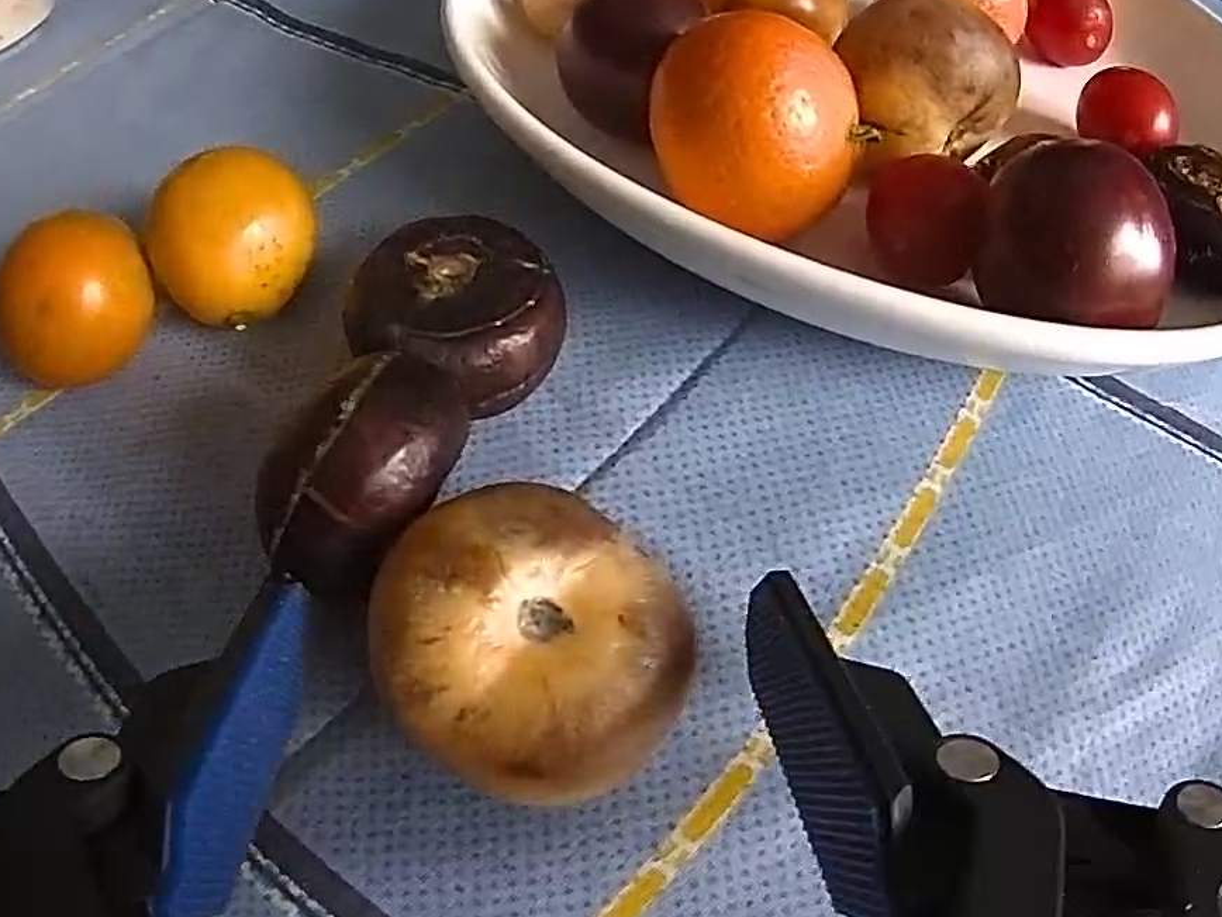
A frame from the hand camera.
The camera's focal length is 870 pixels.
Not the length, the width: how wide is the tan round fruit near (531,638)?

42 mm

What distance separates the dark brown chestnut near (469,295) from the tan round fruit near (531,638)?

68 mm

